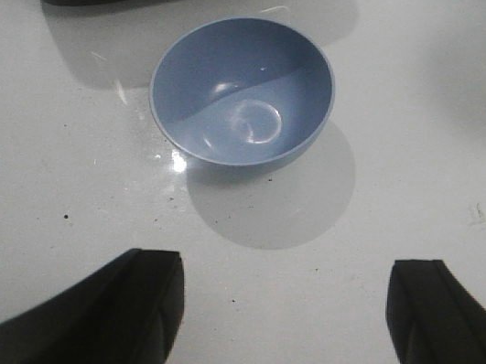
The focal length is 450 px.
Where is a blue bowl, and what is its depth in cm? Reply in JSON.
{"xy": [243, 86], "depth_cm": 38.5}
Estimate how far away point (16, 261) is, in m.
0.328
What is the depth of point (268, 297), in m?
0.317
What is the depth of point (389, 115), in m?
0.385
